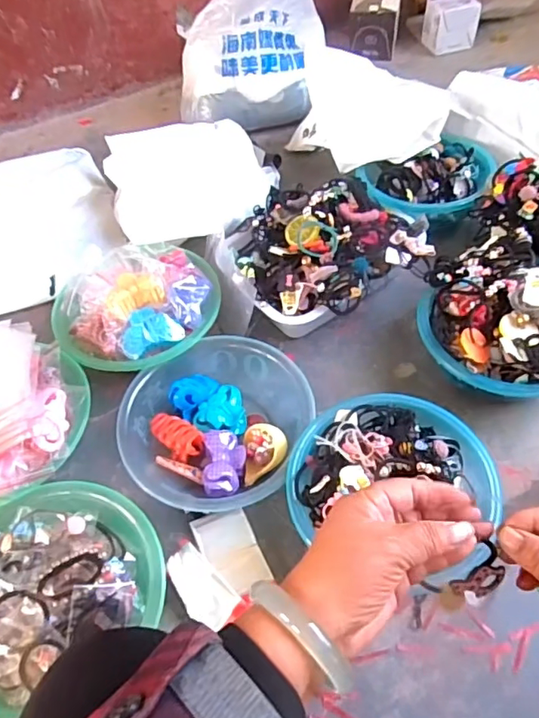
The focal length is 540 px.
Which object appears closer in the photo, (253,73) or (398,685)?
(398,685)

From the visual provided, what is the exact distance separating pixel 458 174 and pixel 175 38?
749 millimetres

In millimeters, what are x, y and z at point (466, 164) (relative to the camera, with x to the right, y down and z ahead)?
(333, -328, 920)

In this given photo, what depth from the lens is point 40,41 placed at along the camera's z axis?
1126mm

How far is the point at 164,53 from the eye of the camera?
4.114ft

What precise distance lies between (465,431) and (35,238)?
0.735 m

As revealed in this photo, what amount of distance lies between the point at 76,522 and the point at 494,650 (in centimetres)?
56.5

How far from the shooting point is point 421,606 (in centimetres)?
75.7

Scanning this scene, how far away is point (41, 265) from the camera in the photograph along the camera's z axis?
891 millimetres

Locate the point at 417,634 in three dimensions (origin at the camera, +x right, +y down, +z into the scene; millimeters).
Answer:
(200, 373, 737)

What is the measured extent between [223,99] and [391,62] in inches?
19.21

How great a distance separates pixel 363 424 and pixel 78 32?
1042mm

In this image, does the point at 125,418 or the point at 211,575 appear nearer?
the point at 211,575

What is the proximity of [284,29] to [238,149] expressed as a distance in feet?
0.912

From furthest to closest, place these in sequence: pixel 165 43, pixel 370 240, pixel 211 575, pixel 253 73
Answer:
pixel 165 43 → pixel 253 73 → pixel 370 240 → pixel 211 575

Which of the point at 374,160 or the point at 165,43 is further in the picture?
the point at 165,43

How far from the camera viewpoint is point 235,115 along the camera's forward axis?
3.678 ft

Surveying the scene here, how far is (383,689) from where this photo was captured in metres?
0.702

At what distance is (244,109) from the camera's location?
3.662ft

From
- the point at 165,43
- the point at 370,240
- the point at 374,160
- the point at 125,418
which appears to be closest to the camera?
the point at 125,418

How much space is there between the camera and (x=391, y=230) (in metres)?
0.786

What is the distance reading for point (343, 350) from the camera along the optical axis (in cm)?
79.7

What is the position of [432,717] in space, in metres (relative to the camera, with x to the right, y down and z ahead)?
(0.205, 0.452, 0.686)
